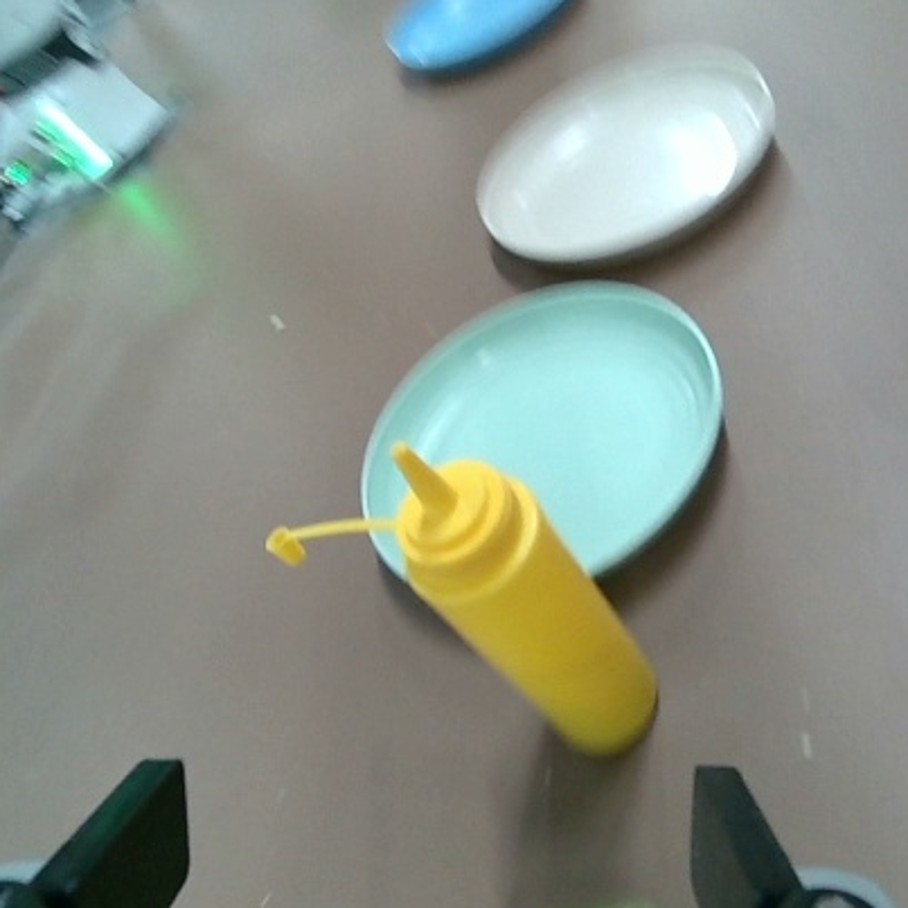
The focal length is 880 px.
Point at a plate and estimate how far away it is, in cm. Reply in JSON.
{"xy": [638, 147], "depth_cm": 58.7}
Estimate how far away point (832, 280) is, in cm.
45.7
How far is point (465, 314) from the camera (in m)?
0.57
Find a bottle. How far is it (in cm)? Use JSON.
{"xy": [487, 559], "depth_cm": 25.2}
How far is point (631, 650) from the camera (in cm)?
33.7
